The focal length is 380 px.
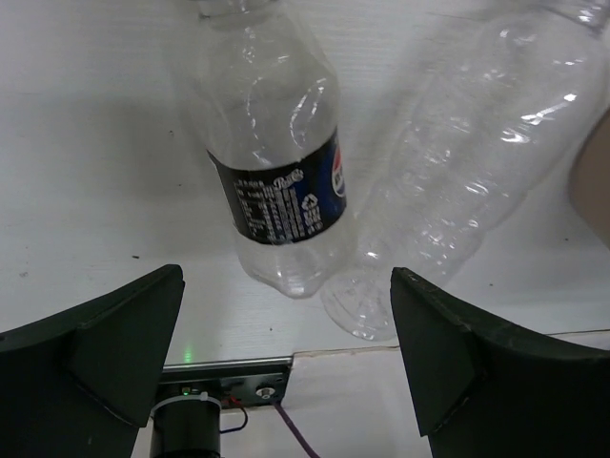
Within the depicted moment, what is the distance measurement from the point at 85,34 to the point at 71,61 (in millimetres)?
14

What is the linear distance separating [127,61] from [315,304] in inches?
8.58

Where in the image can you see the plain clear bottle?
(466, 171)

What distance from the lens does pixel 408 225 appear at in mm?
255

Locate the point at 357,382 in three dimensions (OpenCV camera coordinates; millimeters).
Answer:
(69, 172, 429)

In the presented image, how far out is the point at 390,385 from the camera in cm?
45.2

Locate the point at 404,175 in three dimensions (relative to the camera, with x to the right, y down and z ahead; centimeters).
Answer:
(6.3, -3.4, 22.1)

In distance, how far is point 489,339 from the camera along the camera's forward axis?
76 millimetres

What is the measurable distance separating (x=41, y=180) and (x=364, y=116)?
0.169 m

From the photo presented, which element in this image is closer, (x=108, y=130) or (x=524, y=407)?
(x=524, y=407)

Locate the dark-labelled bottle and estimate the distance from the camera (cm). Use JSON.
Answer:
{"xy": [275, 171], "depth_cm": 13.5}

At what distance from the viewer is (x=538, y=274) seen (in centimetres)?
32.7

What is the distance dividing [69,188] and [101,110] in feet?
0.171

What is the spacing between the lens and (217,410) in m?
0.362

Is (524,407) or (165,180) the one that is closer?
(524,407)

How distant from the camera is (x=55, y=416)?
74mm

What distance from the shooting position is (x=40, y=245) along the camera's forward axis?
8.67 inches

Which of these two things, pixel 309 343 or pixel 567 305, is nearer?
pixel 309 343

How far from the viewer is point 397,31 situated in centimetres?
16.3
